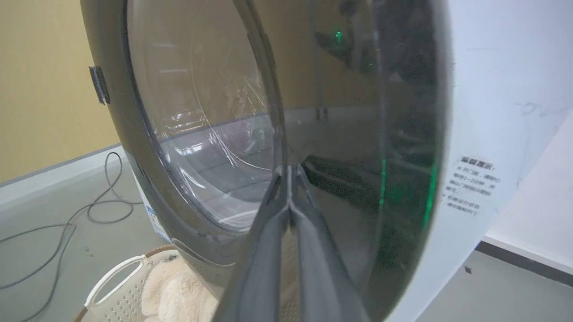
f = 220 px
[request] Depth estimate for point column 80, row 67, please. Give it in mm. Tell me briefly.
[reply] Point column 80, row 67 has a depth from the camera of 757 millimeters.
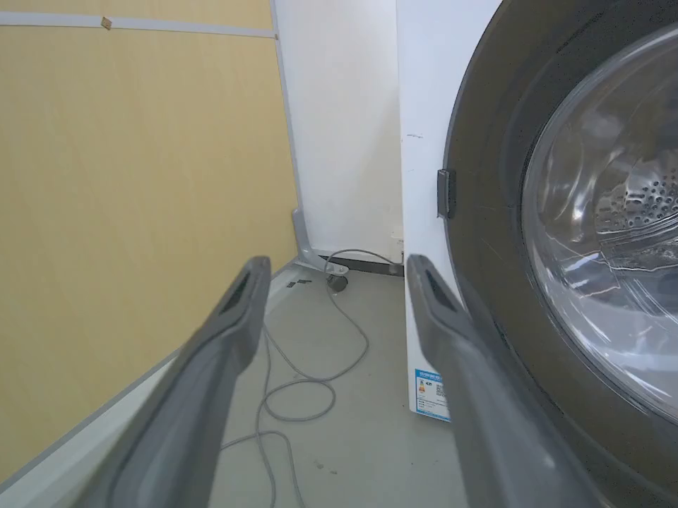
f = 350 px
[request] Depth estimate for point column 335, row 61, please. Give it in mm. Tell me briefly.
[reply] Point column 335, row 61 has a depth from the camera of 937 millimeters.
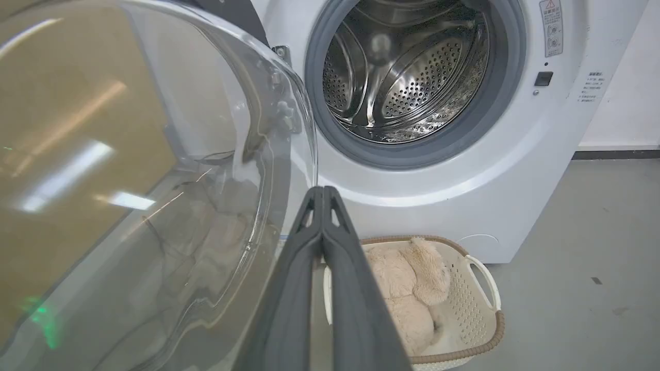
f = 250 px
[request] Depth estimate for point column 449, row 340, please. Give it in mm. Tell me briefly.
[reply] Point column 449, row 340 has a depth from the camera of 487 millimeters.
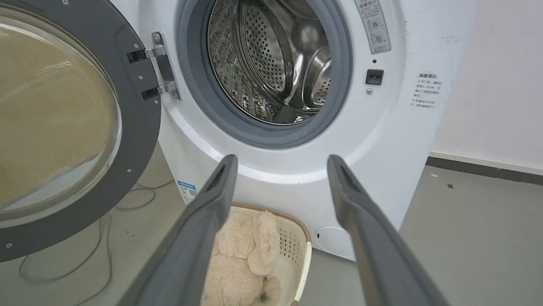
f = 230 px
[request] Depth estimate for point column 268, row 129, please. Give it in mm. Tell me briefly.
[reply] Point column 268, row 129 has a depth from the camera of 500 millimeters.
